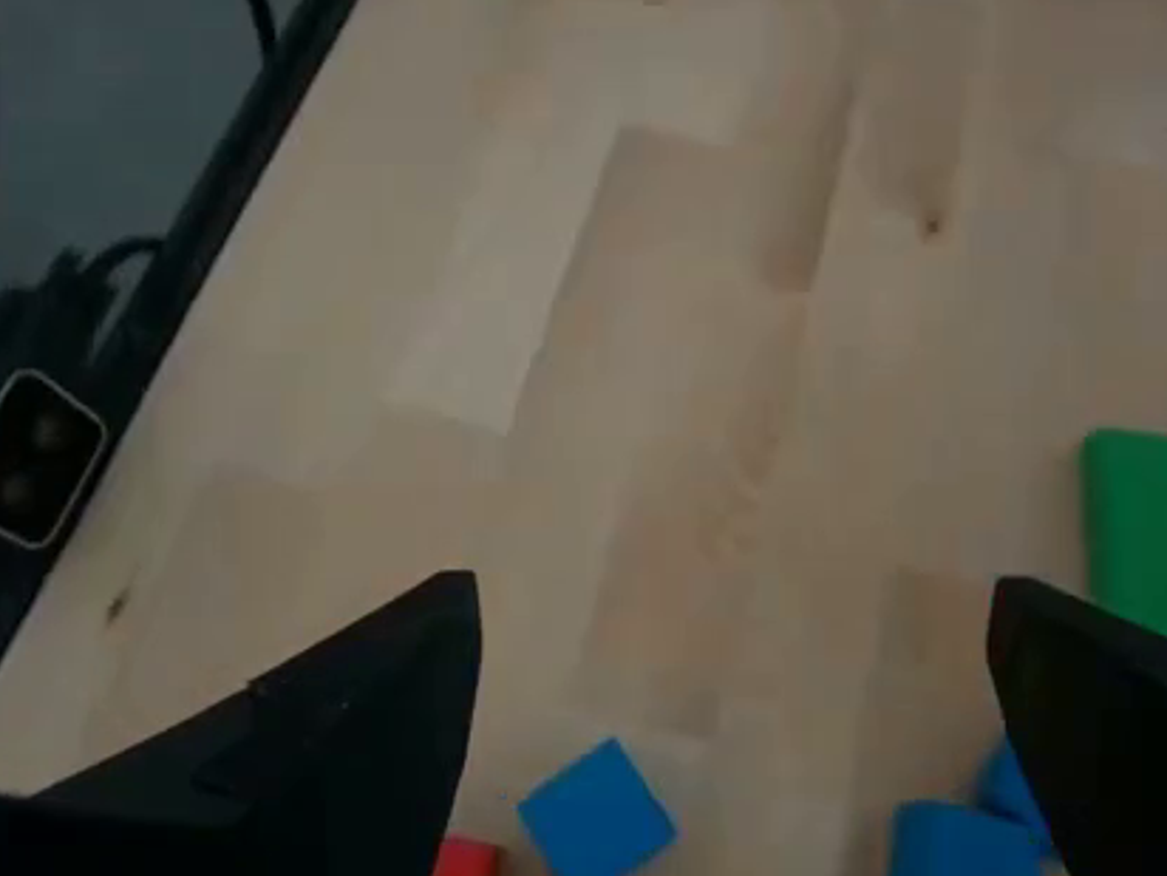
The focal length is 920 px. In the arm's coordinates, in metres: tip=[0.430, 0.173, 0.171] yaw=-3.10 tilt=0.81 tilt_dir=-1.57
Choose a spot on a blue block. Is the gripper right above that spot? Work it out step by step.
Blue block: at (596, 817)
Spot straight below the gripper: (660, 777)
Offset right in the image ≈ -0.018 m
Offset up in the image ≈ -0.013 m
Image right, in the arm's axes = (cos(yaw), sin(yaw)) = (cos(-3.10), sin(-3.10)) = (-0.999, -0.042)
Image up, in the arm's axes = (-sin(yaw), cos(yaw)) = (0.042, -0.999)
Move = offset right * image right + offset up * image up = -0.018 * (-0.999, -0.042) + (-0.013) * (0.042, -0.999) = (0.017, 0.014) m
New position = tip + move = (0.430, 0.173) + (0.017, 0.014) = (0.447, 0.187) m
Distance to move = sqrt(0.017^2 + 0.014^2) = 0.022 m
Lined up (within 0.02 m)? 0.022 >= 0.02, so no
